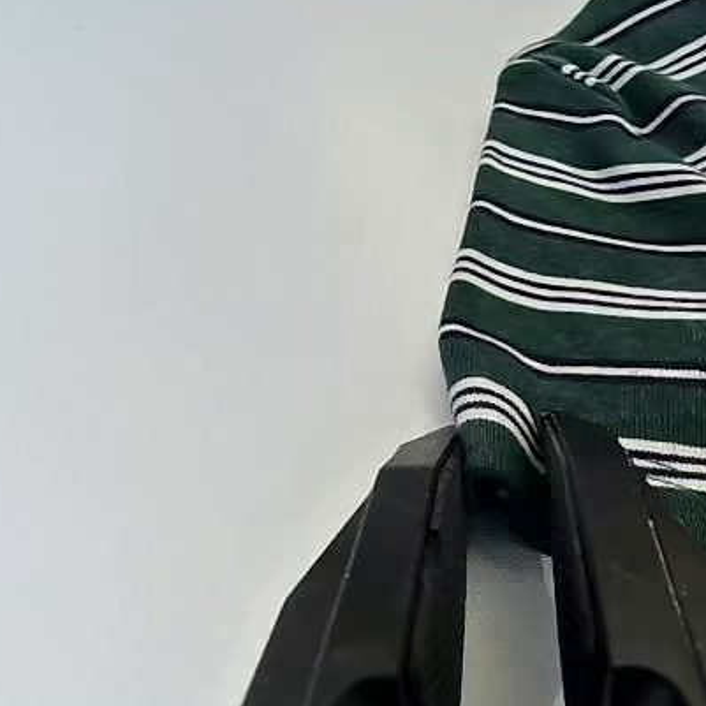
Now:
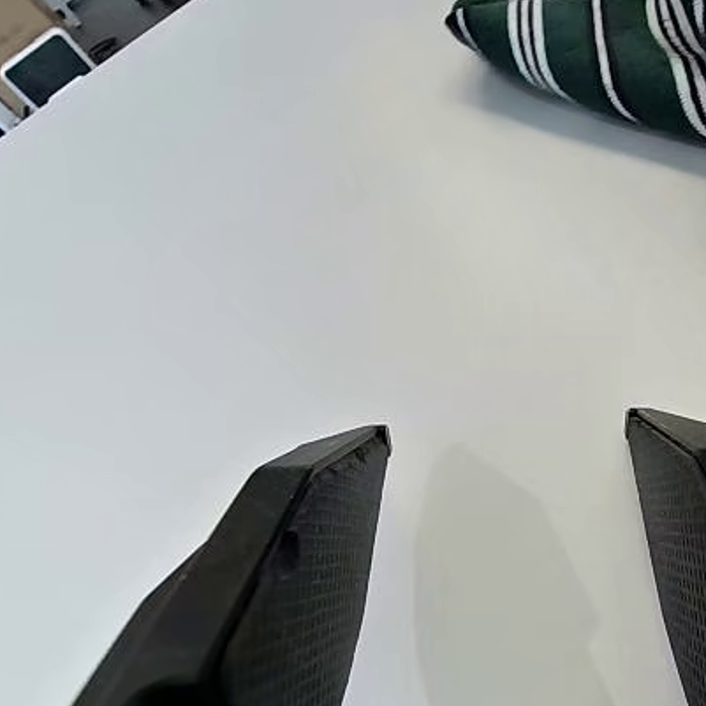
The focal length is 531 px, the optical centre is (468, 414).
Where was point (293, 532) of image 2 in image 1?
on the gripper
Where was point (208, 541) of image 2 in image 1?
on the gripper
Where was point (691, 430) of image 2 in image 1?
on the gripper
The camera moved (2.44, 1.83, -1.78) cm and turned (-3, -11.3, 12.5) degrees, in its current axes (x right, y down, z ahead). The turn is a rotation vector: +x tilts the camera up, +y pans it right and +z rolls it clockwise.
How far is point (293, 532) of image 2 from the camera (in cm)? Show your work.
In image 1: it moves with the camera, so can't triangulate
Estimated depth ≈ 6.4 cm
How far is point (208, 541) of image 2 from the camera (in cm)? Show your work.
In image 1: it moves with the camera, so can't triangulate
Estimated depth ≈ 6.2 cm
